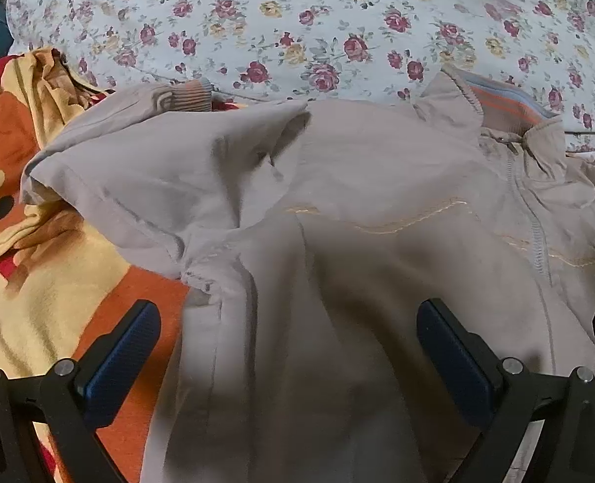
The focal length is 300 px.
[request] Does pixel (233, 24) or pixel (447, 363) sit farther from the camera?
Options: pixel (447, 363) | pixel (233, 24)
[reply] pixel (233, 24)
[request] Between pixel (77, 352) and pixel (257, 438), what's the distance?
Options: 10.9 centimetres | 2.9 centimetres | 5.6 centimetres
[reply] 10.9 centimetres
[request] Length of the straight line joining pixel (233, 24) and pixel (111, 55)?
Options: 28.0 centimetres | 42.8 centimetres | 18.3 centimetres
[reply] 18.3 centimetres
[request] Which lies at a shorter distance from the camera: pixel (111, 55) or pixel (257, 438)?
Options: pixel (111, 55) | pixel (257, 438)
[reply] pixel (257, 438)
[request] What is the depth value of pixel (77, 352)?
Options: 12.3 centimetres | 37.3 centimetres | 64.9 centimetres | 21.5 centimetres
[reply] 12.3 centimetres
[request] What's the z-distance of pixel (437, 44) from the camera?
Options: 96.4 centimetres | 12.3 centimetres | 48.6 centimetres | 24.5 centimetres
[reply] 24.5 centimetres
